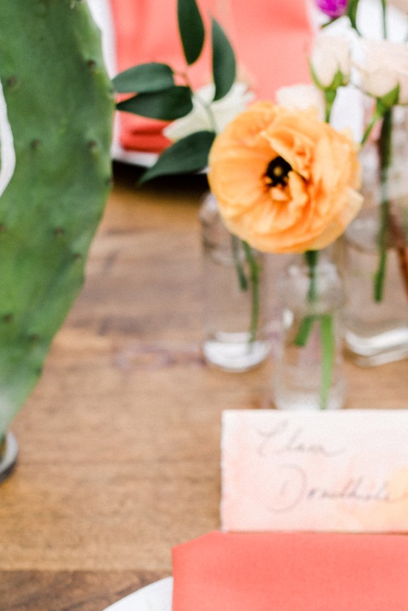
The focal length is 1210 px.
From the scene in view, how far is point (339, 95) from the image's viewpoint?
133 centimetres

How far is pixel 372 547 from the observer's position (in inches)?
29.1

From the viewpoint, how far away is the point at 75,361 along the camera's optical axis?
41.7 inches

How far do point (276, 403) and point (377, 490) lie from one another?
6.0 inches

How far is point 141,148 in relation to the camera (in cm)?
126

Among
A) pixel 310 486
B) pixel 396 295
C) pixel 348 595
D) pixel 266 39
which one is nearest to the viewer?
pixel 348 595

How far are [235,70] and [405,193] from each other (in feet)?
0.59

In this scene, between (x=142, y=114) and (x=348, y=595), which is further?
(x=142, y=114)

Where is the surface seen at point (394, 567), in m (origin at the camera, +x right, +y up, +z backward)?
(0.12, -0.16, -0.73)

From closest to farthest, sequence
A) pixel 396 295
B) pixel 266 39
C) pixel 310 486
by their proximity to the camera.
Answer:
pixel 310 486, pixel 396 295, pixel 266 39

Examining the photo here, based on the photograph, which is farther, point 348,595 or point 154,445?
point 154,445

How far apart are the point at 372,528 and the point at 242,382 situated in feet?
0.74

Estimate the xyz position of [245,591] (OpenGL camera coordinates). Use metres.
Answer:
(0.02, -0.17, -0.72)

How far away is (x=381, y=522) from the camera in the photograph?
2.73 feet

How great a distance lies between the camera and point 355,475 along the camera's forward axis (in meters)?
0.85

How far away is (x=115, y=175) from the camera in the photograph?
1.29 m

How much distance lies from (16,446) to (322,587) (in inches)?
12.7

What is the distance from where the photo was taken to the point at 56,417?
0.99 meters

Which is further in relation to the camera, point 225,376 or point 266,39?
point 266,39

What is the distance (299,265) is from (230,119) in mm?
124

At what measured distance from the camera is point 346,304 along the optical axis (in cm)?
102

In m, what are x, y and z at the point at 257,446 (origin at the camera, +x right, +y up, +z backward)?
(0.04, -0.10, -0.86)

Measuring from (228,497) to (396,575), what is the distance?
166 mm
